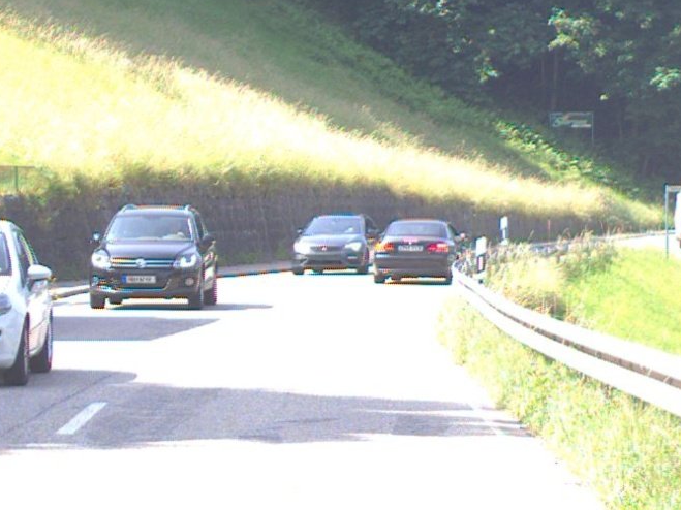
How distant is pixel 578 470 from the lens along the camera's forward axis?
21528 millimetres

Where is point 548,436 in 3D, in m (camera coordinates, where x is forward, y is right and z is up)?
(24.81, 1.45, -1.26)

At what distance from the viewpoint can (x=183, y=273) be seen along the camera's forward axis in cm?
5640

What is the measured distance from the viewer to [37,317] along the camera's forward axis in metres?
31.5

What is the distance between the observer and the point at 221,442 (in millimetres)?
23809

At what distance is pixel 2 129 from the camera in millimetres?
74301

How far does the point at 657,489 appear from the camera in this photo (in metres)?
18.1

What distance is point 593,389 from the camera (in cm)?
2499

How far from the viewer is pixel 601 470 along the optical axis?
21.5m

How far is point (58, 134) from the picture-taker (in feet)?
249
